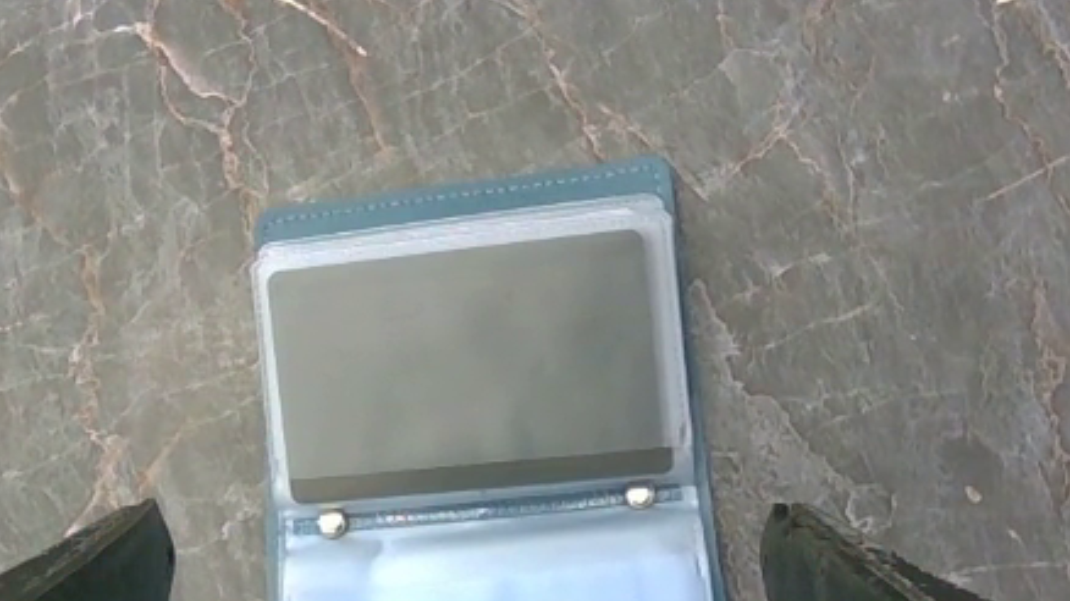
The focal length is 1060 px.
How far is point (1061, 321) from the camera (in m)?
0.235
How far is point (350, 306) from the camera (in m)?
0.238
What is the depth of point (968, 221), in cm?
24.3
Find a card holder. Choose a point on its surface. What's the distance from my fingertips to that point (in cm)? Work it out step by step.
Where the fingertips would meet: at (462, 525), depth ≈ 15.0 cm
Card holder: at (497, 575), depth ≈ 23.4 cm
Forward = object depth − fingertip depth = 23.4 − 15.0 = 8.4 cm
Right of the fingertips ≈ 0.7 cm
Down from the fingertips ≈ 2.1 cm
Distance = √(forward² + right² + down²) = √(8.4² + 0.7² + 2.1²) = 8.7 cm
